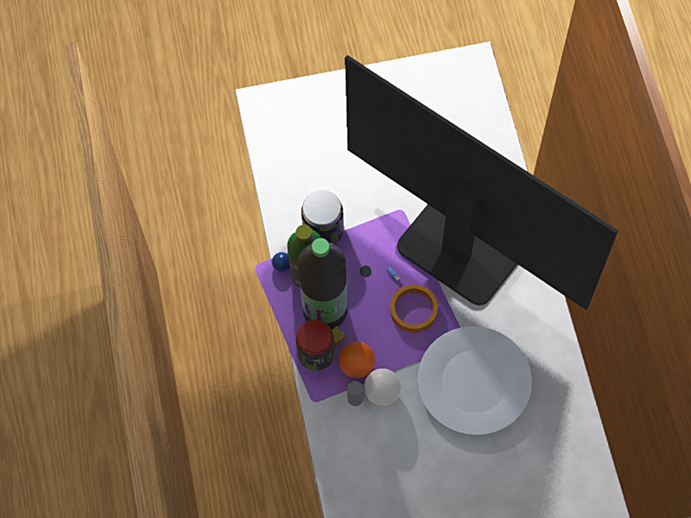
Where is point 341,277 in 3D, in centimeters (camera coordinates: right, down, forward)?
(-0.7, 3.4, 255.7)

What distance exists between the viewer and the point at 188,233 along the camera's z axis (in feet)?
12.51

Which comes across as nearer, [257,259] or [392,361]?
[392,361]

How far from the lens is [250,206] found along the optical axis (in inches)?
151.30

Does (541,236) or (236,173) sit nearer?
(541,236)

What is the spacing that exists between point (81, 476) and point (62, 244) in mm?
646

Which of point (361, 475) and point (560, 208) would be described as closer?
point (560, 208)

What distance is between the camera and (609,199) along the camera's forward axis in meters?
3.00

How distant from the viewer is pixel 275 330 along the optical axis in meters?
3.70

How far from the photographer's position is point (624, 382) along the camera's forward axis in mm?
3171

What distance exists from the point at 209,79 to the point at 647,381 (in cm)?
163.9

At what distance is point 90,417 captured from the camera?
361.2cm

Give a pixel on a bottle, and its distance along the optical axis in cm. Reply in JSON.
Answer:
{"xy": [323, 282], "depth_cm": 253.9}

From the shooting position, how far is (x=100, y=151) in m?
2.78

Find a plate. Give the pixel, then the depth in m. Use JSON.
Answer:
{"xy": [474, 380], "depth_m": 2.708}

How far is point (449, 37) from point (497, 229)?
5.037 ft

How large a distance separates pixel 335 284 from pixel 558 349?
0.48 m

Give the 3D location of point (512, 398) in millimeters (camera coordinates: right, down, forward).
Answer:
(319, 266, 2687)

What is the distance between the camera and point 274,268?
278.9 cm
